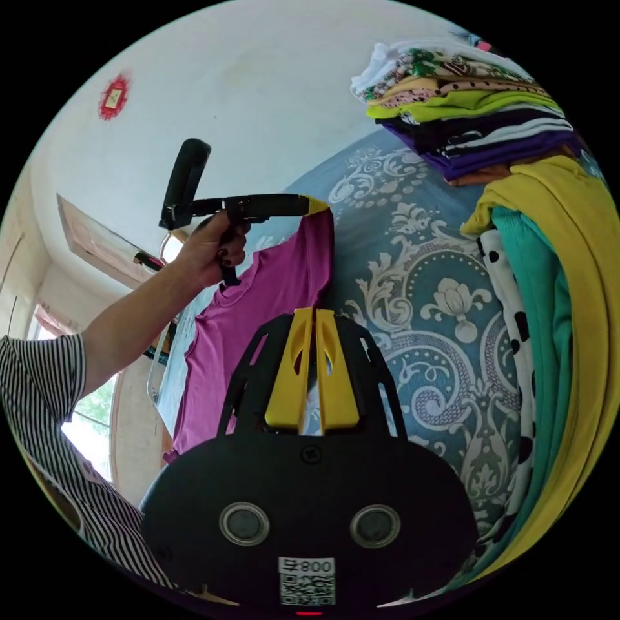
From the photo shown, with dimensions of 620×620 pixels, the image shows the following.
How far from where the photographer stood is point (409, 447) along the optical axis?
0.148 feet

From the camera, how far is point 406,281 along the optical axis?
0.757 ft

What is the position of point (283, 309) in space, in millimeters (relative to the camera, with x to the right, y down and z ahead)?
(-66, -15, 402)

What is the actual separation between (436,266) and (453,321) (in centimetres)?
8.2

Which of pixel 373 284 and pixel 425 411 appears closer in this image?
pixel 425 411

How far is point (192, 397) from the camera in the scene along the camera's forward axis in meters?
0.593

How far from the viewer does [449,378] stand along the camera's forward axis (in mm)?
154

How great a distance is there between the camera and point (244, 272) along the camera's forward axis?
678 mm

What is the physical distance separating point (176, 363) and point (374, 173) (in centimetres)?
146.3

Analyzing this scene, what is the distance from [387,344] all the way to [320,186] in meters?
0.625

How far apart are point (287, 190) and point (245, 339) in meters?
0.787

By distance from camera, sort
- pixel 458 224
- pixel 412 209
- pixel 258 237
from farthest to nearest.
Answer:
pixel 258 237 > pixel 412 209 > pixel 458 224

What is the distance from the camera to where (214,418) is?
42.3 centimetres

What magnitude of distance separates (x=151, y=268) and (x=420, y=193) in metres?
2.354

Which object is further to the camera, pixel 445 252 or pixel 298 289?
pixel 298 289

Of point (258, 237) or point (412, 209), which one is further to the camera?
point (258, 237)

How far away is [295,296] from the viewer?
1.265 feet

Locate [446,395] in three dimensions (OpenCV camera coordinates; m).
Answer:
(0.140, 0.082, 0.149)

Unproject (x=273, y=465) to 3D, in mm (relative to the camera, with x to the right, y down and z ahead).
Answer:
(-11, 44, 42)

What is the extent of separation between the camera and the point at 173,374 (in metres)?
1.002

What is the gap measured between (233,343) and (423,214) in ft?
1.823

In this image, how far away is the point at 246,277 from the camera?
2.106 ft

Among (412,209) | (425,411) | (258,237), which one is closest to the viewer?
(425,411)
